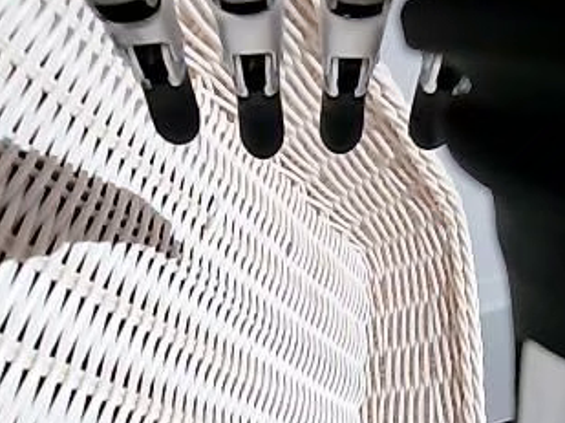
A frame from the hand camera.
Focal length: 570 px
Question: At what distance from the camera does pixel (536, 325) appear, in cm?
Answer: 6.5 centimeters

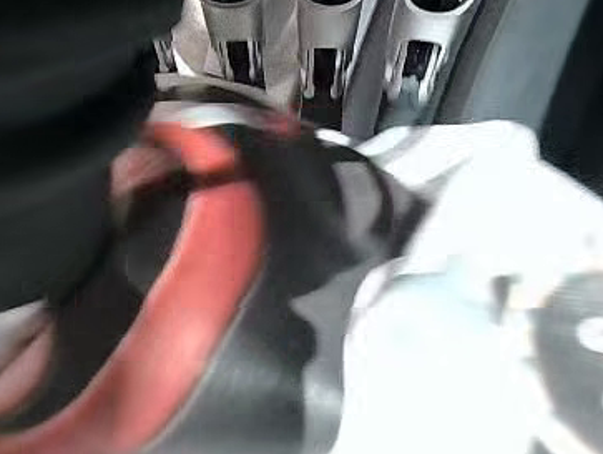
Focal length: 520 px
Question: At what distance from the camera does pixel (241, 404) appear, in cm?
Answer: 7.9 centimeters

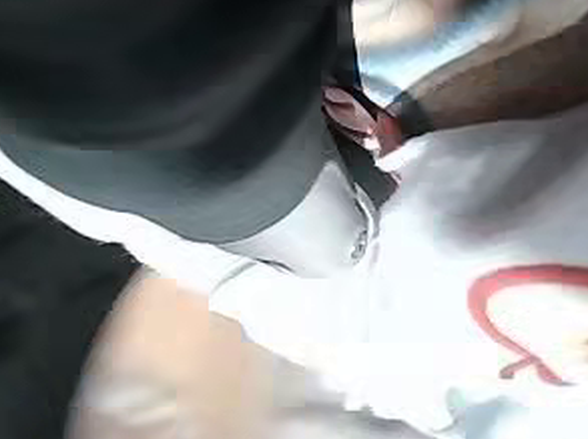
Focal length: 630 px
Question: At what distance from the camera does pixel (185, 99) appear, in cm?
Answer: 8.0 centimeters

